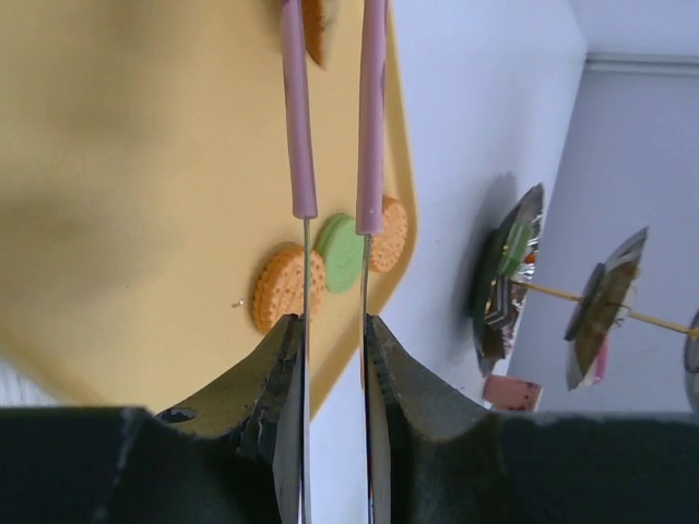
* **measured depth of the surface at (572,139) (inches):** 38.4
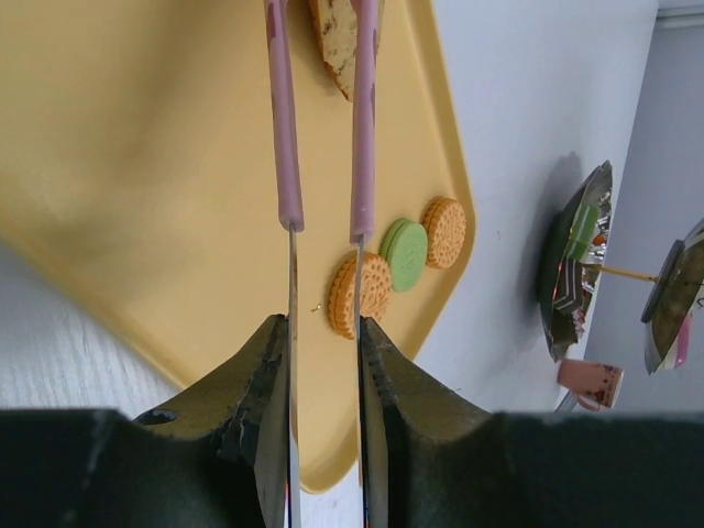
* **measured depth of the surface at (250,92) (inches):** 7.3
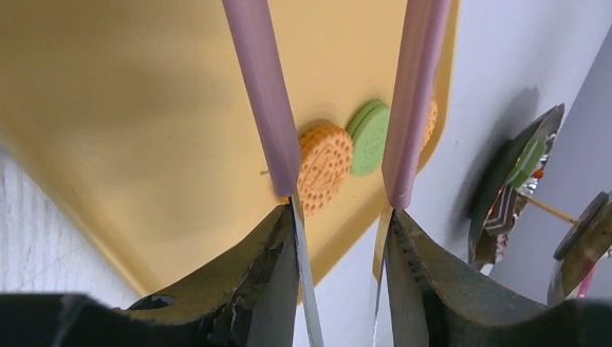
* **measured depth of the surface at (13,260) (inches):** 5.8
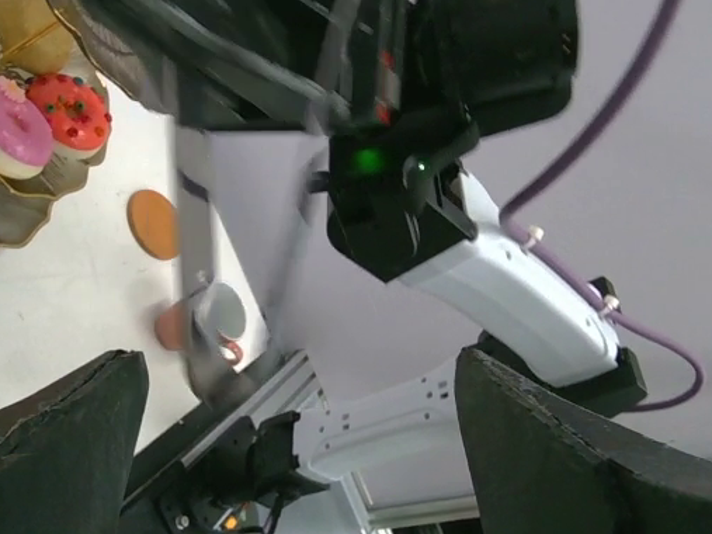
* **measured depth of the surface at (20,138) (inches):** 15.1
